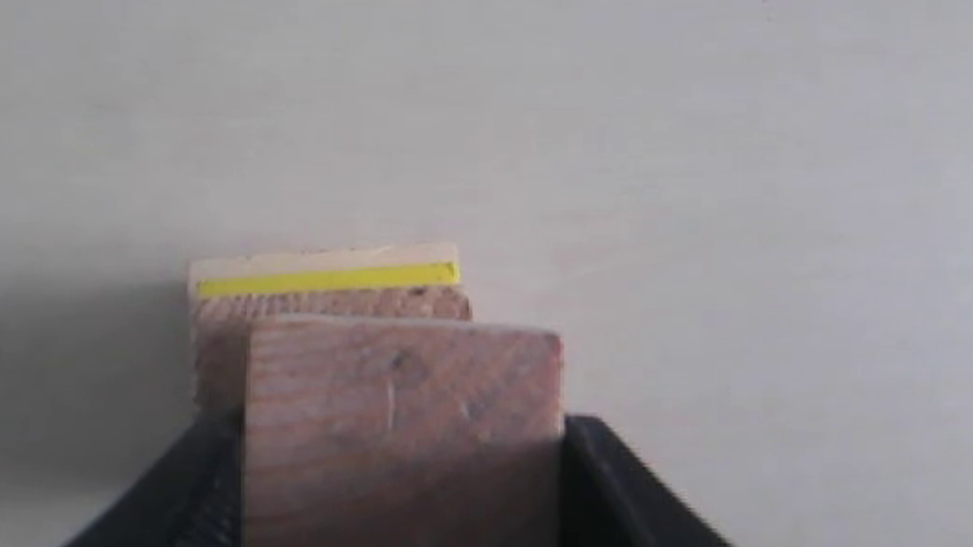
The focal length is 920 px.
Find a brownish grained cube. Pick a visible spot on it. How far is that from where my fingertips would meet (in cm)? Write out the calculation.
Where the fingertips would meet: pixel (412, 481), depth ≈ 12.0 cm
Brownish grained cube: pixel (406, 435), depth ≈ 10.8 cm
Forward = object depth − fingertip depth = 10.8 − 12.0 = -1.2 cm
Right of the fingertips ≈ -0.1 cm
Down from the fingertips ≈ -0.8 cm
Straight-line distance = √(forward² + right² + down²) = √((-1.2)² + (-0.1)² + (-0.8)²) = 1.4 cm
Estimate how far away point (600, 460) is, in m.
0.101
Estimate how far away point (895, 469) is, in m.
0.348
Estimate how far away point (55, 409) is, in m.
0.332
